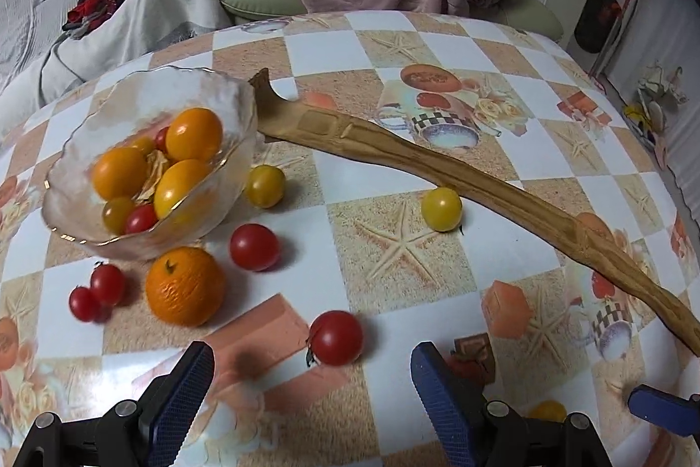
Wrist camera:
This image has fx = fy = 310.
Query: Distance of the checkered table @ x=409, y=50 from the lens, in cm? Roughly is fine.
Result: Somewhere near 22 cm.
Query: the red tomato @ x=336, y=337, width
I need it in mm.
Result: roughly 22 mm
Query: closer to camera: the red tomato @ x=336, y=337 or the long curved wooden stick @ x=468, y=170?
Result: It looks like the red tomato is nearer.
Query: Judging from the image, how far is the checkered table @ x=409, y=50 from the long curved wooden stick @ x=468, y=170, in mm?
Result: It's about 150 mm.
